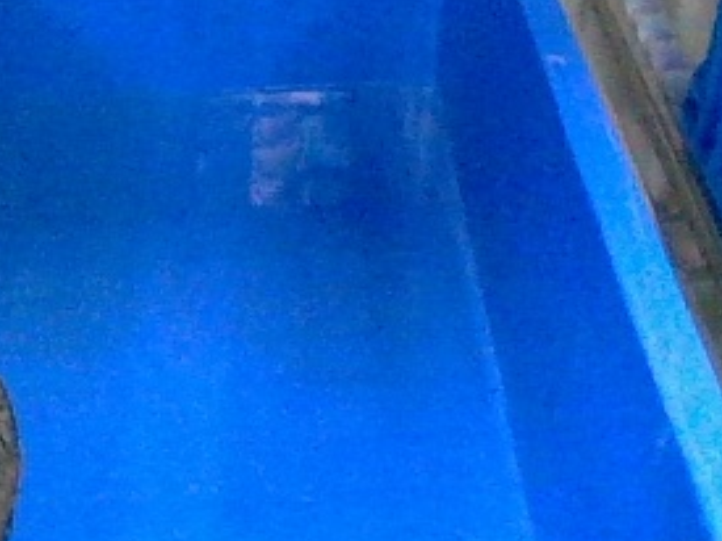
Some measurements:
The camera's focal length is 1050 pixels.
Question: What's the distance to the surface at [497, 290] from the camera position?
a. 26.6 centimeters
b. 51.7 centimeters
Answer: b. 51.7 centimeters

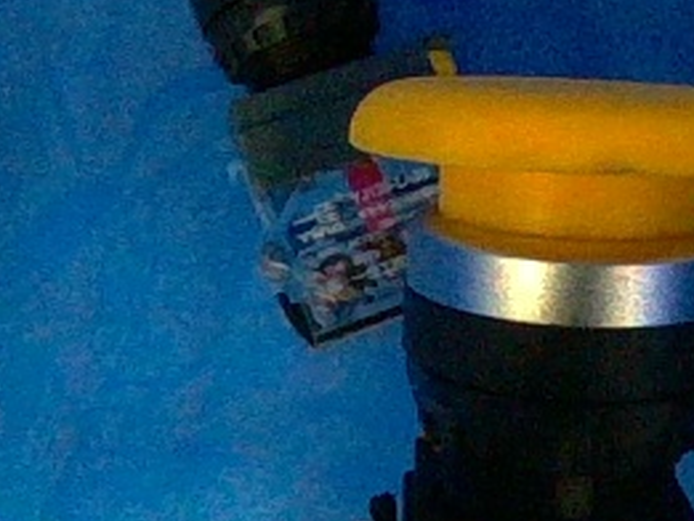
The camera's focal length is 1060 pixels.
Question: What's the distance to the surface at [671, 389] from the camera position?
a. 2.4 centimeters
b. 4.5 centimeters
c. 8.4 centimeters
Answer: c. 8.4 centimeters

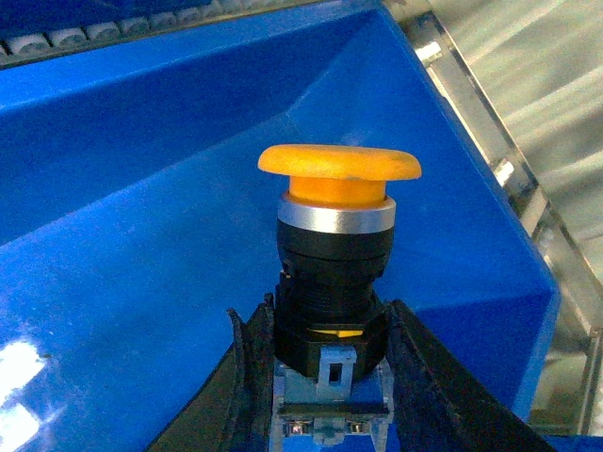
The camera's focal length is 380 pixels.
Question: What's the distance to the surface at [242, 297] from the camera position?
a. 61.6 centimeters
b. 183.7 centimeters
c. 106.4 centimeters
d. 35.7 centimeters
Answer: d. 35.7 centimeters

